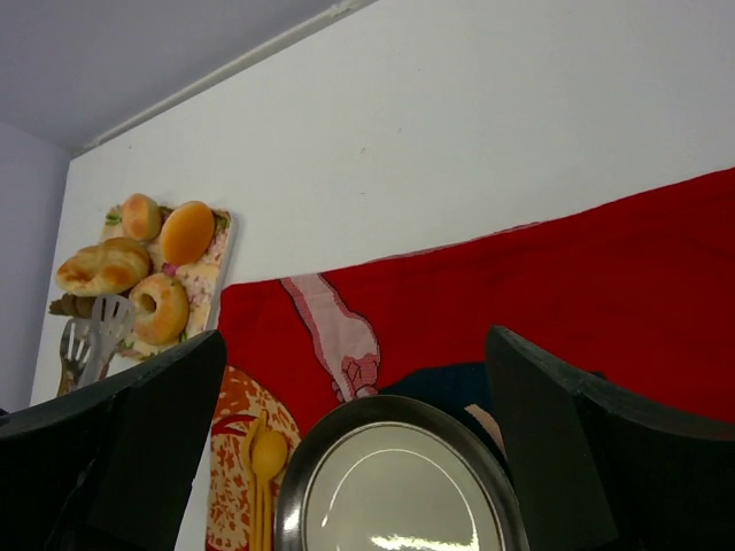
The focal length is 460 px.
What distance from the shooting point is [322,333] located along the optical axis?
1.474 feet

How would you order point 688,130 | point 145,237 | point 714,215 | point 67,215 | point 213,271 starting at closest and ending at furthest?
point 714,215 < point 688,130 < point 213,271 < point 145,237 < point 67,215

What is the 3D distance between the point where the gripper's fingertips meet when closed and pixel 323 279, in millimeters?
316

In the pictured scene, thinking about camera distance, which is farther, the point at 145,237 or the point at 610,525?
the point at 145,237

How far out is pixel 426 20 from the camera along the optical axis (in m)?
0.485

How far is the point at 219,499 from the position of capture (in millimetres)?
471

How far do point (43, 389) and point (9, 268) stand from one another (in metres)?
0.219

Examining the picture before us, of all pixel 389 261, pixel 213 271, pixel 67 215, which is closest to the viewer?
pixel 389 261

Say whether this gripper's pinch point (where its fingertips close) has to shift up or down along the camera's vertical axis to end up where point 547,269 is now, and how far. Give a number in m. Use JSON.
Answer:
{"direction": "up", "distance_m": 0.027}

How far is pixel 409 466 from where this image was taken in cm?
36.6

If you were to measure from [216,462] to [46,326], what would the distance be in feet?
1.583

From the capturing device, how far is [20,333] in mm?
758

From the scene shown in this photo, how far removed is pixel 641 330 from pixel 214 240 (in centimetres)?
47.4

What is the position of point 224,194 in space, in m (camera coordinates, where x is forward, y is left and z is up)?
(0.591, 0.189, 0.110)

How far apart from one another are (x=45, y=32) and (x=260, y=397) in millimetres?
581

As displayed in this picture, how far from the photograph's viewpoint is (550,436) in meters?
0.095

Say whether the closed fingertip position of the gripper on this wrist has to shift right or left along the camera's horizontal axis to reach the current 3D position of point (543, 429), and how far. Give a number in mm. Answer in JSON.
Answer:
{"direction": "right", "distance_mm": 43}

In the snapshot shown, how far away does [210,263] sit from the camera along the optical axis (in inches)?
22.44

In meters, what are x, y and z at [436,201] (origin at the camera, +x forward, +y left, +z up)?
(0.426, -0.063, 0.072)

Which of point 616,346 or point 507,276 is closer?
point 616,346

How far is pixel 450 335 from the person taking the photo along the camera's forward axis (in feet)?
1.248

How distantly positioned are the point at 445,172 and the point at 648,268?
0.192 meters

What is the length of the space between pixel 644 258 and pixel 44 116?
3.052ft

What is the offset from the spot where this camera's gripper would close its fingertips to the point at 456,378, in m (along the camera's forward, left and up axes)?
(0.220, -0.076, -0.062)

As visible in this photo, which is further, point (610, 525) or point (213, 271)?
point (213, 271)

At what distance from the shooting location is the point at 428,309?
39.6 cm

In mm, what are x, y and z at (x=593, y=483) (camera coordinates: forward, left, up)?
(77, -38, -35)
